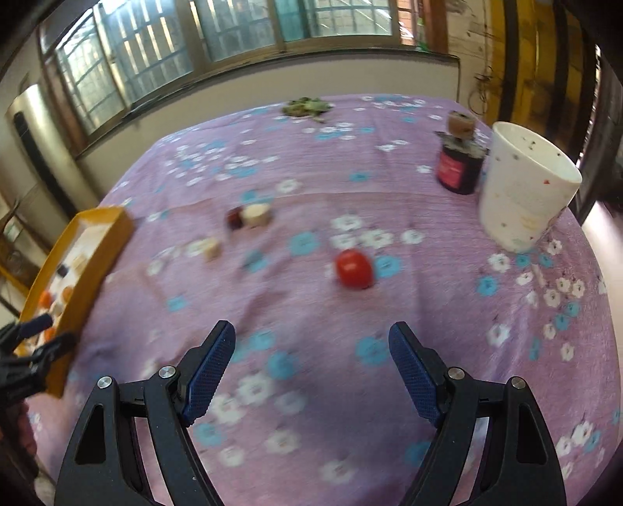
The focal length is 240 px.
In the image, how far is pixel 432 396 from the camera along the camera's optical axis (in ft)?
0.21

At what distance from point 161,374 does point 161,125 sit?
1579 mm

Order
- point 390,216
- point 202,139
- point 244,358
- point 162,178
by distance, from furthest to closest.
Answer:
point 202,139 > point 162,178 > point 390,216 > point 244,358

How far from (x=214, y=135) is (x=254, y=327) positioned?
18.83 inches

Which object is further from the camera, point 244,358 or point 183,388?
point 244,358

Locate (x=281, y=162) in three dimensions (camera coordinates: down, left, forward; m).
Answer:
(-0.139, 0.041, 0.323)

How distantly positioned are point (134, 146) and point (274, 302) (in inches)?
67.48

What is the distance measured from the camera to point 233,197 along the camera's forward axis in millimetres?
286

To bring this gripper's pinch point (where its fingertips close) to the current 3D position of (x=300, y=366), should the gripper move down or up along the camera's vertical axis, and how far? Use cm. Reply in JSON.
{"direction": "down", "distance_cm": 3.8}

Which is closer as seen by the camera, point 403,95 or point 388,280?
point 388,280

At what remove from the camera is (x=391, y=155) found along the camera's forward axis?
0.30m

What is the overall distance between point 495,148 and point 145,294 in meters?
0.37

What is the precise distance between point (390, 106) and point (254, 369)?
538 mm

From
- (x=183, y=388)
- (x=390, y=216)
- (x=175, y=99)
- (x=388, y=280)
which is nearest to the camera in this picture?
(x=183, y=388)

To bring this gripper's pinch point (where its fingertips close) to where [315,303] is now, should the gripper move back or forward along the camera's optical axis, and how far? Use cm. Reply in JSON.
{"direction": "forward", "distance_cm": 5.4}

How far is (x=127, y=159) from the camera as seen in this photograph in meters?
1.23

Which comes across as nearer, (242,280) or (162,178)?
(242,280)

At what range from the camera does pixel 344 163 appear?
0.970 ft

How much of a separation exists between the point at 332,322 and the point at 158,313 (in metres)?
0.17

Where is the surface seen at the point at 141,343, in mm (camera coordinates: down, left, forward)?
(81, 163, 180)

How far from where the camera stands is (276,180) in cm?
29.1

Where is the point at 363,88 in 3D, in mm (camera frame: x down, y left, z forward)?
(-847, -265, 945)

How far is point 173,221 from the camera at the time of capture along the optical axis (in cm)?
28.5

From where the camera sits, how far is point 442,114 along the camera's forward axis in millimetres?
379

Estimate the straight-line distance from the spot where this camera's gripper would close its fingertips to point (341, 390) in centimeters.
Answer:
5.5

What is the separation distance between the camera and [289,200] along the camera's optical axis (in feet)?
0.86

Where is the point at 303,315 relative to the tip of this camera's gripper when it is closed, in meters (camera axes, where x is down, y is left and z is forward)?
(0.006, 0.006, 0.049)
